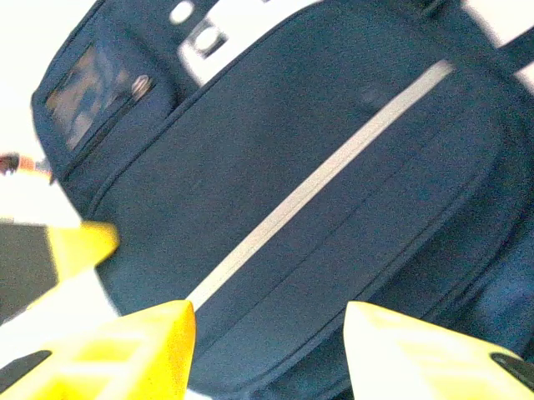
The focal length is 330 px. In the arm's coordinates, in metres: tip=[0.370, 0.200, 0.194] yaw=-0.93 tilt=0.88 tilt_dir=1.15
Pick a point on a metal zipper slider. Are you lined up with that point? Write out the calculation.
Metal zipper slider: pixel (142, 85)
Going straight down, the gripper lands at: (347, 308)
Error right in the picture ≈ -0.151 m
Error up in the picture ≈ 0.165 m
Picture right, in the arm's axes = (cos(yaw), sin(yaw)) = (cos(-0.93), sin(-0.93)) = (0.598, -0.802)
Picture up, in the arm's axes = (-sin(yaw), cos(yaw)) = (0.802, 0.598)
Move = error right × picture right + error up × picture up = -0.151 × (0.598, -0.802) + 0.165 × (0.802, 0.598) = (0.042, 0.220) m
Goal = tip + move = (0.370, 0.200) + (0.042, 0.220) = (0.412, 0.420) m
Length of the move = √(0.042² + 0.220²) = 0.224 m
Lined up (within 0.02 m)? 0.224 ≥ 0.02, so no
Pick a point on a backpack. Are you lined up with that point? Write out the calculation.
Backpack: pixel (303, 162)
Going straight down, the gripper lands at: (347, 308)
Error right in the picture ≈ -0.020 m
Error up in the picture ≈ 0.077 m
Picture right, in the arm's axes = (cos(yaw), sin(yaw)) = (cos(-0.93), sin(-0.93)) = (0.598, -0.802)
Picture up, in the arm's axes = (-sin(yaw), cos(yaw)) = (0.802, 0.598)
Move = error right × picture right + error up × picture up = -0.020 × (0.598, -0.802) + 0.077 × (0.802, 0.598) = (0.050, 0.062) m
Goal = tip + move = (0.370, 0.200) + (0.050, 0.062) = (0.420, 0.262) m
Length of the move = √(0.050² + 0.062²) = 0.080 m
Lined up (within 0.02 m)? 0.080 ≥ 0.02, so no
